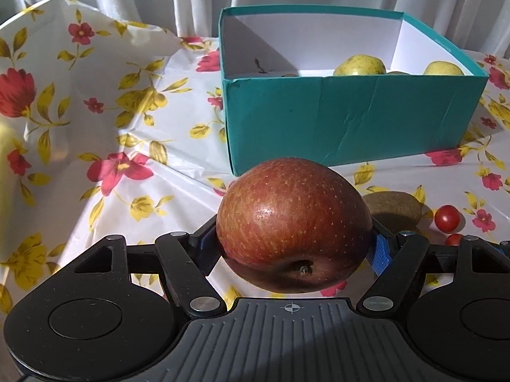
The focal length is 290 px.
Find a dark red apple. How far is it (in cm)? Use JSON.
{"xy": [294, 223], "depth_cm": 9.5}
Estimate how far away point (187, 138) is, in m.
0.33
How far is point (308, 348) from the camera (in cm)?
4.8
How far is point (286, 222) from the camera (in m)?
0.10
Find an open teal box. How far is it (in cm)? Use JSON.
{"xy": [349, 116], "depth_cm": 26.0}
